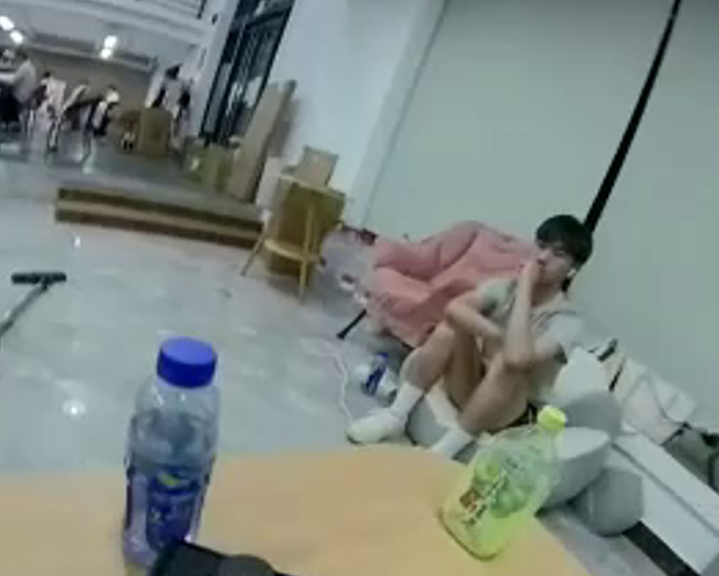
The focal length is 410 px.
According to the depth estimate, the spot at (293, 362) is 1.82 m from the camera.
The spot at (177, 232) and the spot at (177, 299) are 1.34 m apart.
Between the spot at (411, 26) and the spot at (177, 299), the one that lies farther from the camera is the spot at (411, 26).
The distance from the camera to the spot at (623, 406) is 1.62 m.
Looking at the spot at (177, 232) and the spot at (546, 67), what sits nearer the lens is the spot at (546, 67).
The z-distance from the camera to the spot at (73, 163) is 3.49 m.
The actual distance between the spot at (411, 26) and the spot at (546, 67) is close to 1.13 m.
